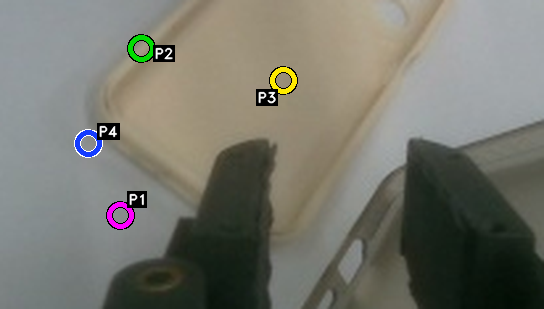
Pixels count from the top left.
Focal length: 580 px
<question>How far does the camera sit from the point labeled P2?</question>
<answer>0.199 m</answer>
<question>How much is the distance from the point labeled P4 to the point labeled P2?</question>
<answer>0.039 m</answer>
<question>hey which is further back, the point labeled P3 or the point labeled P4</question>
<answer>the point labeled P3</answer>
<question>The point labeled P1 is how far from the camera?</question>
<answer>0.177 m</answer>
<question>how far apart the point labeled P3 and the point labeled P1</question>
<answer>0.079 m</answer>
